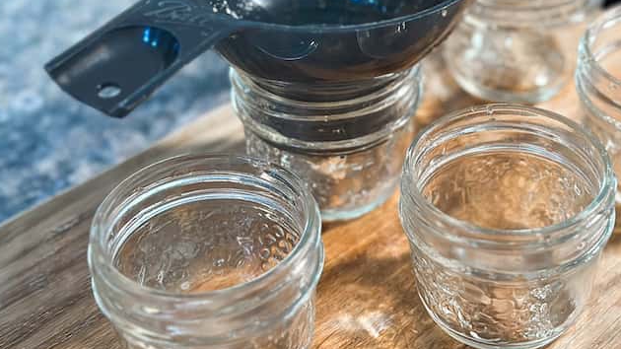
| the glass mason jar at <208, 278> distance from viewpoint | 546 mm. |
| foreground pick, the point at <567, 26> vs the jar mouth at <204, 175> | The jar mouth at <204, 175>. |
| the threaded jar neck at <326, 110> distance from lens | 550 mm. |
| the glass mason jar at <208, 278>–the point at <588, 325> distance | 130 mm. |
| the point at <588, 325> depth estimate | 541 mm. |
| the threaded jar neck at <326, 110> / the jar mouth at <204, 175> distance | 47 mm. |
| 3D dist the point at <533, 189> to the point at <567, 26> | 105 mm. |
